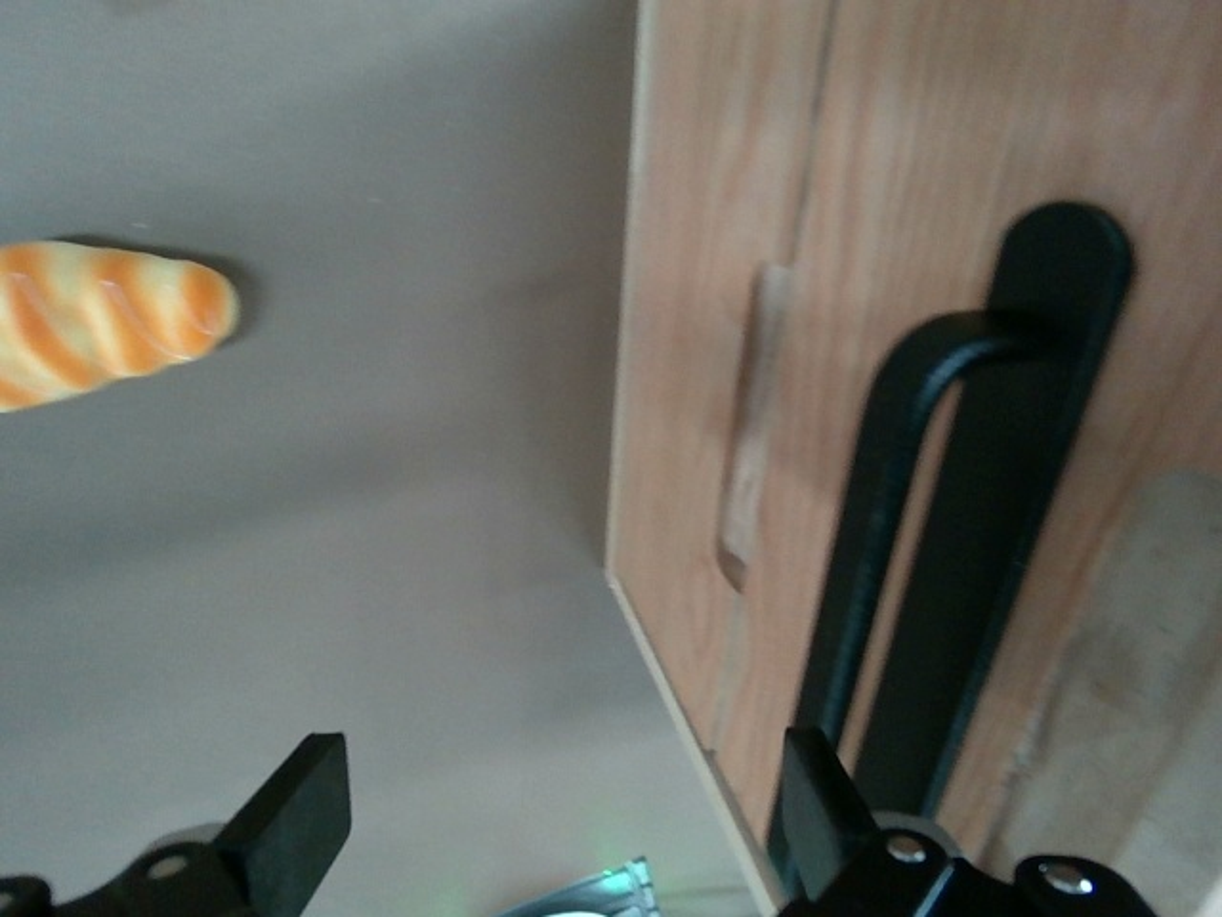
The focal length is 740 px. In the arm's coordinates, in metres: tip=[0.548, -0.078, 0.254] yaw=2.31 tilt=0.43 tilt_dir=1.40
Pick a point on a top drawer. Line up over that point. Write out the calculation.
Top drawer: pixel (1129, 381)
Where the gripper would land: (453, 343)
Gap right in the image ≈ 0.103 m
Gap up in the image ≈ 0.073 m (as if seen from straight overhead; perspective puts the point's pixel below the landing spot)
Image right, in the arm's axes = (cos(yaw), sin(yaw)) = (cos(2.31), sin(2.31)) = (-0.674, 0.739)
Image up, in the arm's axes = (-sin(yaw), cos(yaw)) = (-0.739, -0.674)
Move = gap right · image right + gap up · image up = 0.103 · (-0.674, 0.739) + 0.073 · (-0.739, -0.674) = (-0.123, 0.027) m
Target = tip + move = (0.548, -0.078) + (-0.123, 0.027) = (0.425, -0.051) m
Distance to move = √((-0.123)² + 0.027²) = 0.126 m
Already lined up (within 0.02 m)? 0.126 ≥ 0.02, so no
